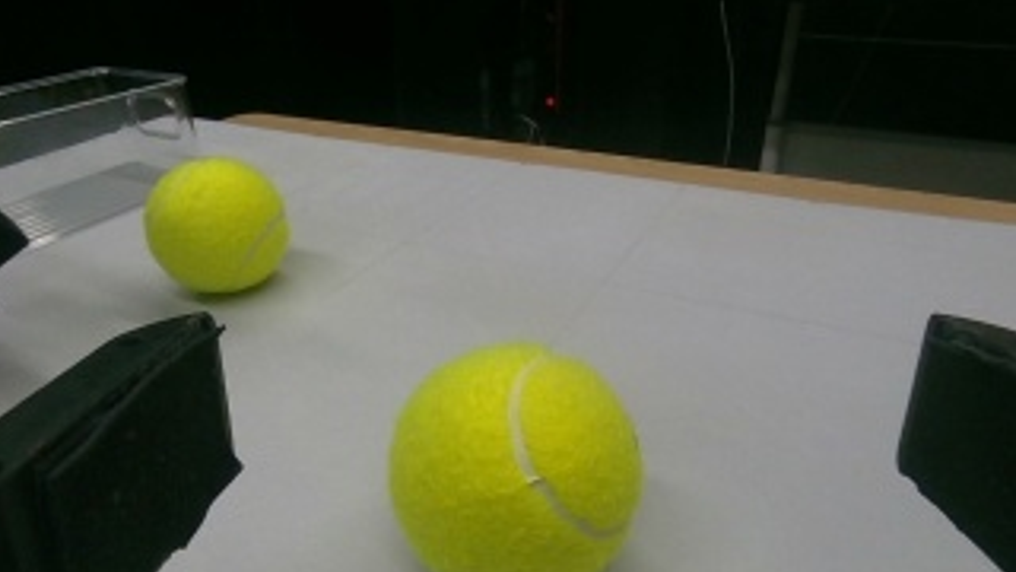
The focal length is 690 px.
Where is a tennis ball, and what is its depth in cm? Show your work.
Pixel: (515, 443)
Endpoints: (392, 473), (639, 473)
Apparent size = 639 - 392 = 247 px
True size: about 6.0 cm
Depth = focal length * true size / apparent size = 690 * 6.0 / 247 = 16.8 cm
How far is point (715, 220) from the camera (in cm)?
40.3
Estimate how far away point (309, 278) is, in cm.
35.9
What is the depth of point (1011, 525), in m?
0.07
